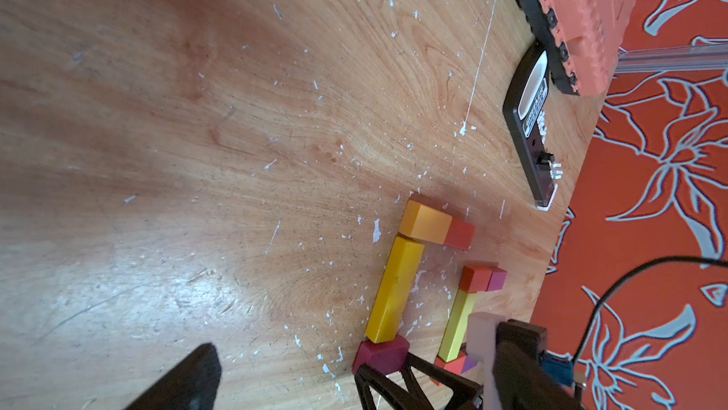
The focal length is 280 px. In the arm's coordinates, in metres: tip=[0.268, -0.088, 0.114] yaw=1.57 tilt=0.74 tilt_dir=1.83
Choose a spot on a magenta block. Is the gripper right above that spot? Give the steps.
Magenta block: at (380, 356)
Where the gripper would land: (245, 251)
Error right in the picture ≈ 0.105 m
Error up in the picture ≈ -0.131 m
Picture right, in the arm's axes = (cos(yaw), sin(yaw)) = (cos(1.57), sin(1.57)) = (0.001, 1.000)
Picture up, in the arm's axes = (-sin(yaw), cos(yaw)) = (-1.000, 0.001)
Move = error right × picture right + error up × picture up = 0.105 × (0.001, 1.000) + (-0.131) × (-1.000, 0.001) = (0.131, 0.105) m
Target = tip + move = (0.268, -0.088) + (0.131, 0.105) = (0.399, 0.017) m
Length of the move = √(0.131² + 0.105²) = 0.168 m
Lined up (within 0.02 m)? 0.168 ≥ 0.02, so no
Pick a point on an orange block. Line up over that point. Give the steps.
Orange block: at (425, 223)
Where the gripper would land: (245, 251)
Error right in the picture ≈ 0.155 m
Error up in the picture ≈ -0.020 m, ignoring height (the point only appears above the landing spot because of the viewpoint)
Picture right, in the arm's axes = (cos(yaw), sin(yaw)) = (cos(1.57), sin(1.57)) = (0.001, 1.000)
Picture up, in the arm's axes = (-sin(yaw), cos(yaw)) = (-1.000, 0.001)
Move = error right × picture right + error up × picture up = 0.155 × (0.001, 1.000) + (-0.020) × (-1.000, 0.001) = (0.020, 0.155) m
Target = tip + move = (0.268, -0.088) + (0.020, 0.155) = (0.288, 0.067) m
Length of the move = √(0.020² + 0.155²) = 0.156 m
Lined up already (within 0.02 m)? 0.156 ≥ 0.02, so no
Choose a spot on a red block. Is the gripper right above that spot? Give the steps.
Red block: at (460, 236)
Where the gripper would land: (245, 251)
Error right in the picture ≈ 0.222 m
Error up in the picture ≈ -0.051 m, ignoring height (the point only appears above the landing spot because of the viewpoint)
Picture right, in the arm's axes = (cos(yaw), sin(yaw)) = (cos(1.57), sin(1.57)) = (0.001, 1.000)
Picture up, in the arm's axes = (-sin(yaw), cos(yaw)) = (-1.000, 0.001)
Move = error right × picture right + error up × picture up = 0.222 × (0.001, 1.000) + (-0.051) × (-1.000, 0.001) = (0.051, 0.222) m
Target = tip + move = (0.268, -0.088) + (0.051, 0.222) = (0.319, 0.134) m
Length of the move = √(0.051² + 0.222²) = 0.228 m
Lined up (within 0.02 m)? 0.228 ≥ 0.02, so no
